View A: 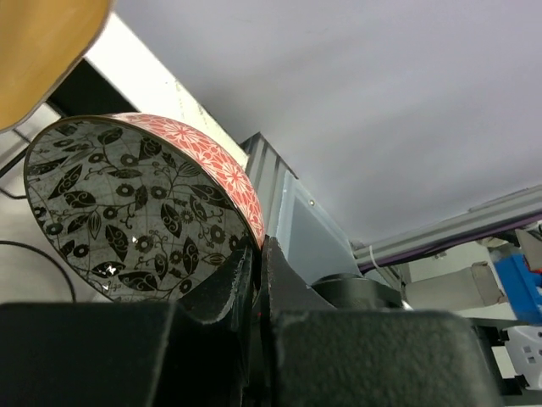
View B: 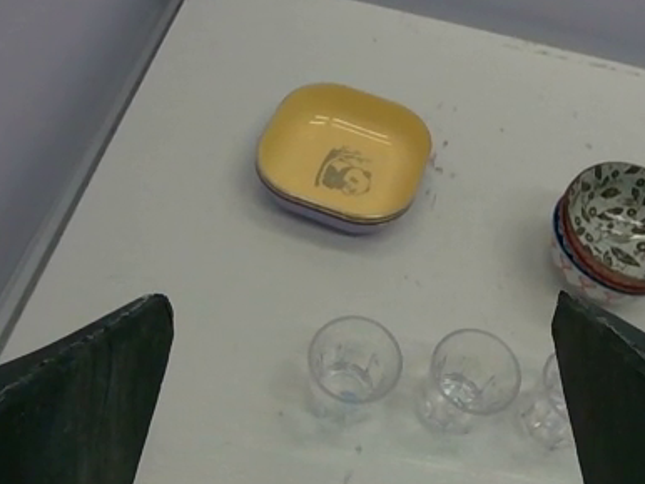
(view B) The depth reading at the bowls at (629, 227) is 556 mm.
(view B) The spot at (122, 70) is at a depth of 677 mm.
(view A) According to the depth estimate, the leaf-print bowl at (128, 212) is 176 mm from the camera.
